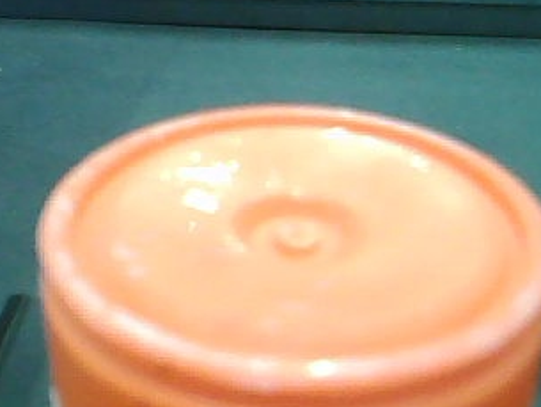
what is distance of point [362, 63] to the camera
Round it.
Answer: Maybe 39 in.
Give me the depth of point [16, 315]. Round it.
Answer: Estimated at 6 in.
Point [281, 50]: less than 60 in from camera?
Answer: yep
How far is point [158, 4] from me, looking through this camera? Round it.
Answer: Approximately 44 in.
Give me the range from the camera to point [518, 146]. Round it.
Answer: It's roughly 32 in from the lens.
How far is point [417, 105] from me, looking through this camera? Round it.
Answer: That's 35 in.
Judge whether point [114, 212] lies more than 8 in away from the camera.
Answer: nope
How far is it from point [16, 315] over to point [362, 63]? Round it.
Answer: It comes to 34 in.
